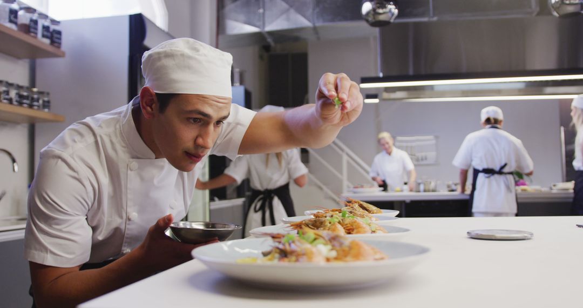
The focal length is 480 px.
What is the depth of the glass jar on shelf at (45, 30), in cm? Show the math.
Edge pixels: (44, 14), (44, 42)
Physical span ≈ 17.7 cm
Span in pixels = 42 − 14 = 28 px
Distance = focal length × physical span / span in pixels = 480 × 17.7 / 28 = 303.4 cm
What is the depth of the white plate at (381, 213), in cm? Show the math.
Edge pixels: (303, 212), (399, 212)
Physical span ≈ 29.5 cm
Span in pixels = 399 − 303 = 96 px
Distance = focal length × physical span / span in pixels = 480 × 29.5 / 96 = 147.5 cm
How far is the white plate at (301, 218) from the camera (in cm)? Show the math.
Edge pixels: (282, 219), (398, 219)
Physical span ≈ 32.2 cm
Span in pixels = 398 − 282 = 116 px
Distance = focal length × physical span / span in pixels = 480 × 32.2 / 116 = 133.2 cm
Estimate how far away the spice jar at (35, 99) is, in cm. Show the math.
Edge pixels: (35, 87), (35, 109)
Physical span ≈ 13.6 cm
Span in pixels = 109 − 87 = 22 px
Distance = focal length × physical span / span in pixels = 480 × 13.6 / 22 = 296.7 cm
